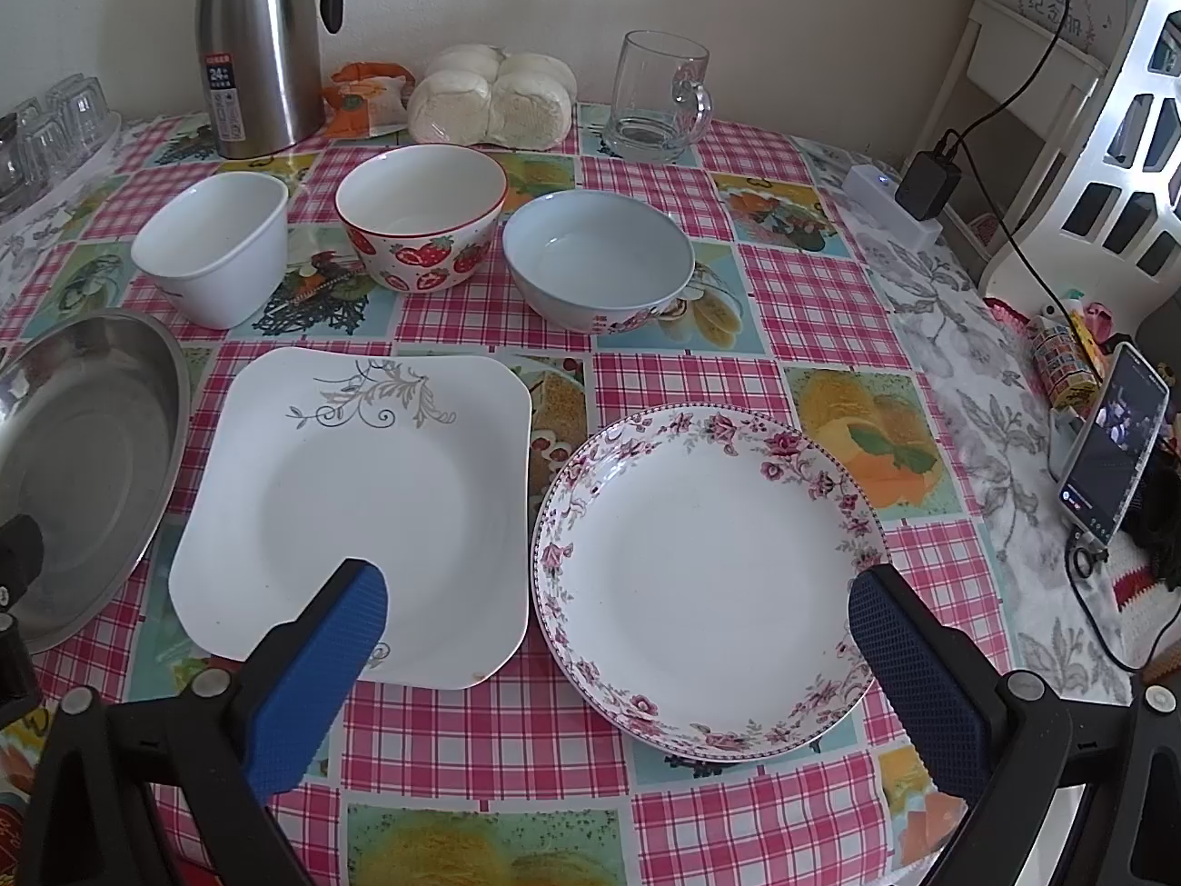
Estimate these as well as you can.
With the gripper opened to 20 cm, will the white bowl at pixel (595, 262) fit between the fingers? yes
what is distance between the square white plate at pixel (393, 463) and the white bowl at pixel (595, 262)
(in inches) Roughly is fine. 7 in
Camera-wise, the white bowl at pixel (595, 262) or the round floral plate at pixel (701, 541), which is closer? the round floral plate
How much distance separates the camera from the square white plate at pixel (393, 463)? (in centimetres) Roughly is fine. 27 cm
